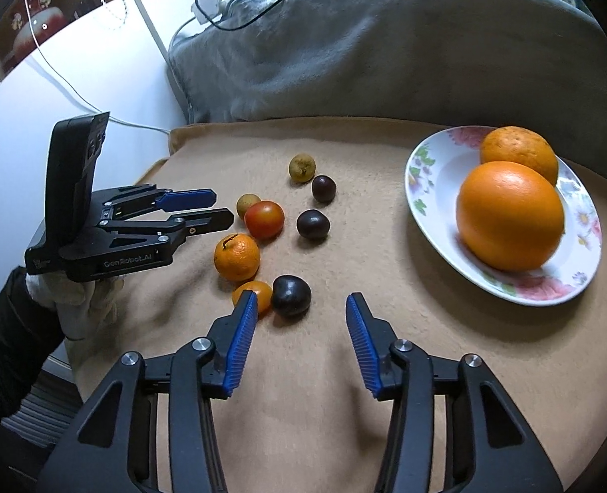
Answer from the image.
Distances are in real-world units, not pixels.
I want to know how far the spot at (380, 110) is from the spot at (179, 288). It's about 27.1 cm.
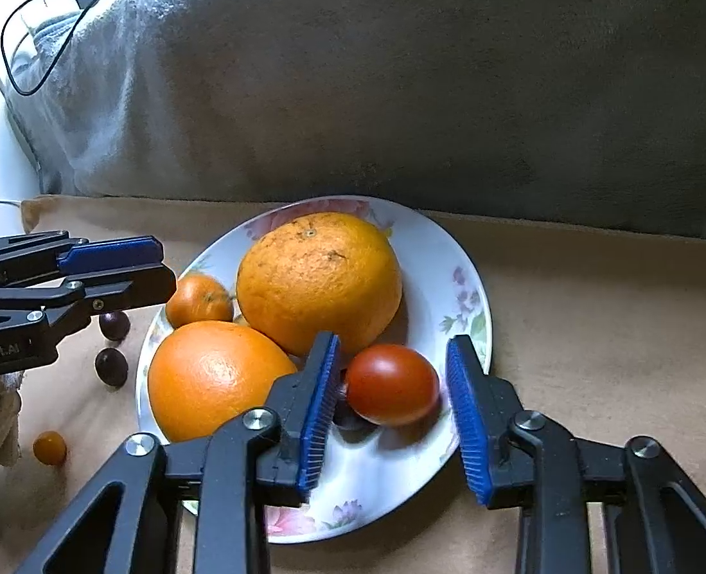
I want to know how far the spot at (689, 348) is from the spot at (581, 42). It's about 14.0 cm.
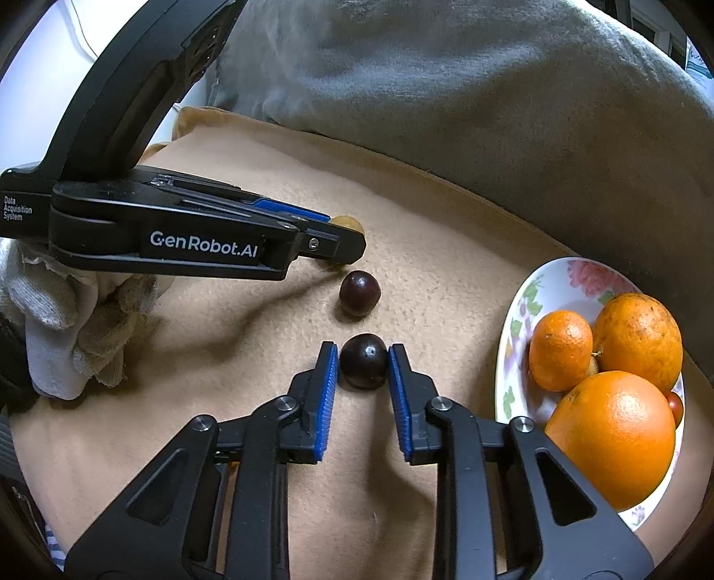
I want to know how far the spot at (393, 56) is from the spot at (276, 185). It's about 13.8 cm.
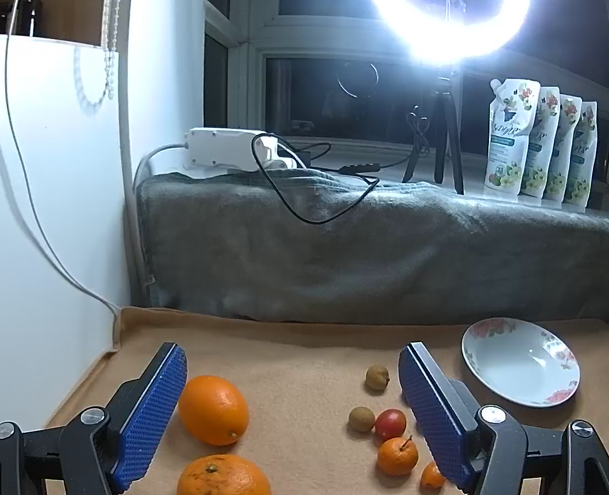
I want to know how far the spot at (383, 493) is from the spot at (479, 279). It's about 29.9 cm.
